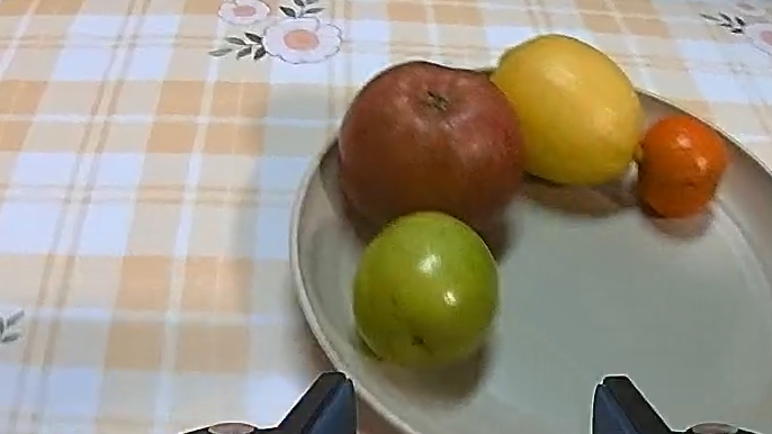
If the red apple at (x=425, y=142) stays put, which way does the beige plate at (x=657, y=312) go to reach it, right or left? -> Left
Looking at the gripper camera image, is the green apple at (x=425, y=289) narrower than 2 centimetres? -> No
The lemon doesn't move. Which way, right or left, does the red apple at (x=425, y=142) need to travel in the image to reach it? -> Right
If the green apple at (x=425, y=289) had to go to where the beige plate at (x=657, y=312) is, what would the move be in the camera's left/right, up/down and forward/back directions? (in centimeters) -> 8.2 centimetres to the right, then 1.5 centimetres down, then 5.5 centimetres forward
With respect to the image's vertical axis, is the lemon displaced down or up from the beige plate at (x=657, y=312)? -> Up
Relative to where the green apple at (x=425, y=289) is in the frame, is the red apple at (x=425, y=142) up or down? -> Up
